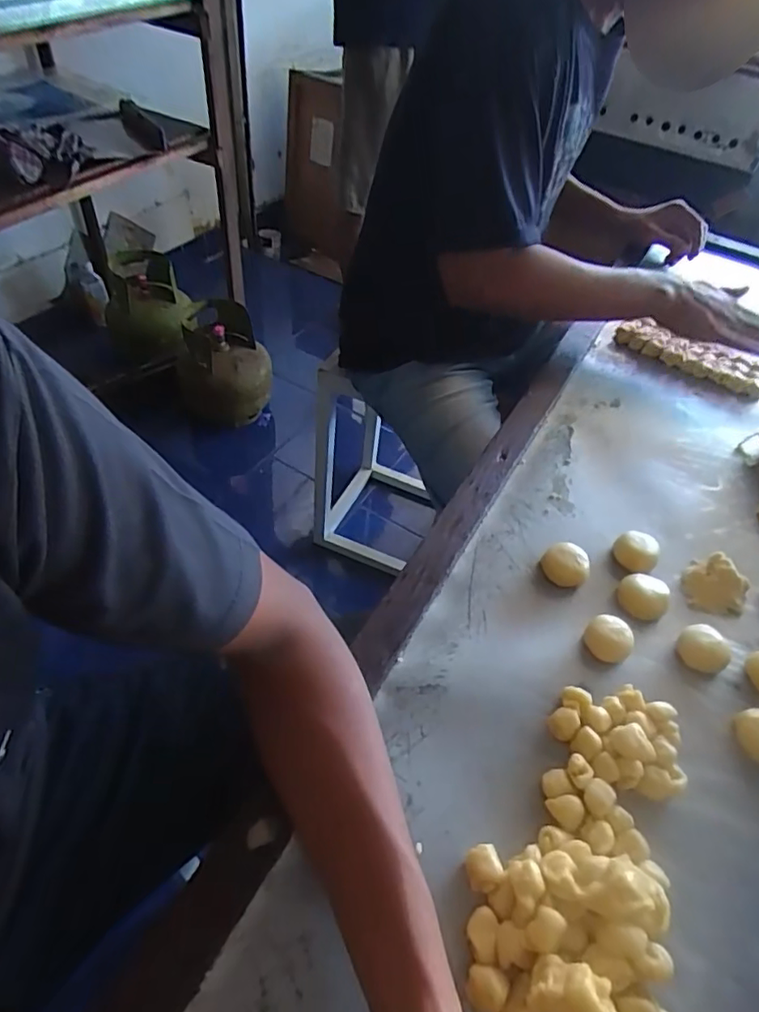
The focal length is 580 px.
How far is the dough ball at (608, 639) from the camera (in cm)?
47.4
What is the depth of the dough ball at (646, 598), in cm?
51.1
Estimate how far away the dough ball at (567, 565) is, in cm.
52.1
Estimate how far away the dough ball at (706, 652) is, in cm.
47.9
